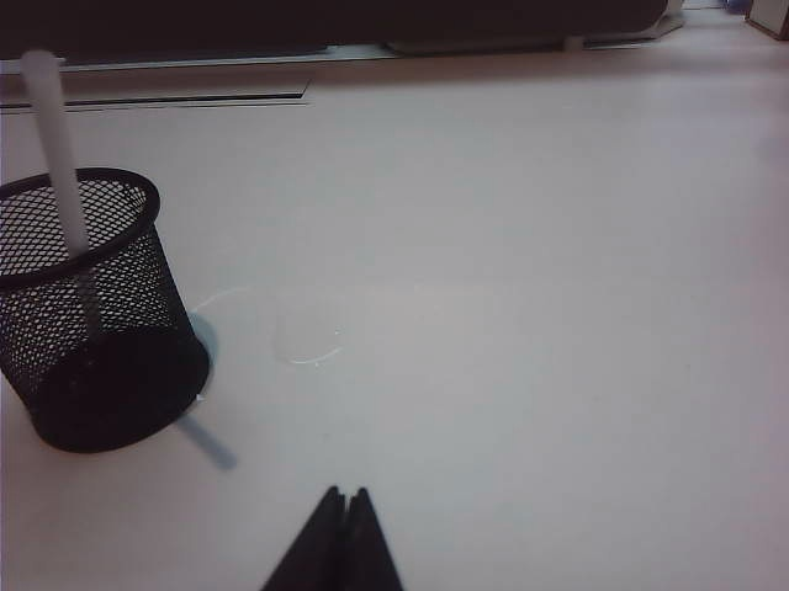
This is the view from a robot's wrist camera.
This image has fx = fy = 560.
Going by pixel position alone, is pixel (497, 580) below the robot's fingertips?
yes
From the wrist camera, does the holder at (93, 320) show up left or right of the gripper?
left
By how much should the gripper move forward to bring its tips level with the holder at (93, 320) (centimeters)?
12.9 centimeters
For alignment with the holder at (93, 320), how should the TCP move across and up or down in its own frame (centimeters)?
left by 12.2 centimeters, down by 5.0 centimeters
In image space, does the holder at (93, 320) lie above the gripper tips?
yes
